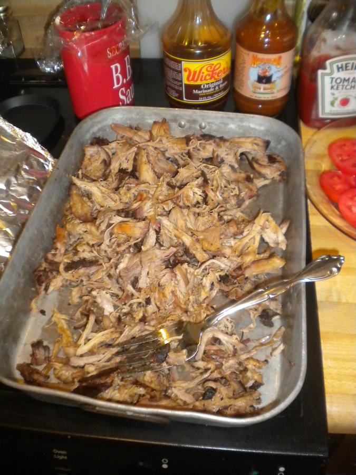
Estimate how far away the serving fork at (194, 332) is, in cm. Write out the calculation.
Endpoints: (121, 364), (341, 267)
Real size ≈ 18.9 cm
Size in pixels = √((341 − 121)² + (364 − 267)²) = 240 px
Focal length ≈ 480 px
Depth = focal length × real size / size in pixels = 480 × 18.9 / 240 = 37.8 cm
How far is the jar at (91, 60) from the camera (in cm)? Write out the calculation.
Endpoints: (89, 3), (105, 108)
Real size ≈ 14.2 cm
Size in pixels = √((105 − 89)² + (108 − 3)²) = 106 px
Depth = focal length × real size / size in pixels = 480 × 14.2 / 106 = 64.3 cm
